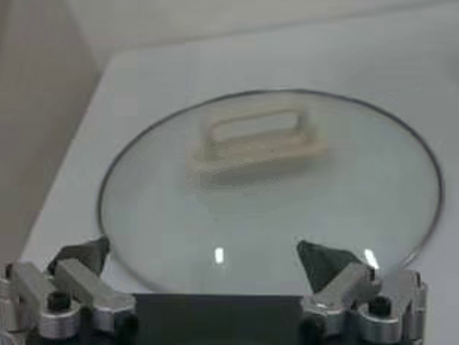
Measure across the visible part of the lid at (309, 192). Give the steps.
Actual size ~ 27.4 cm
Opposite edges: (101, 192), (441, 192)
Size in pixels = 441 - 101 = 340 px
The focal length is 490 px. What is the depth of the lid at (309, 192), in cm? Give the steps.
Depth = focal length * actual size / size in pixels = 490 * 27.4 / 340 = 39.5 cm
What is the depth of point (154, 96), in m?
0.57
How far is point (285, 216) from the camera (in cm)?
36.9
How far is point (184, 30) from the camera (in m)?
0.68
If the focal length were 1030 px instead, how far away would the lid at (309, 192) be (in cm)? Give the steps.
Depth = focal length * actual size / size in pixels = 1030 * 27.4 / 340 = 83.0 cm
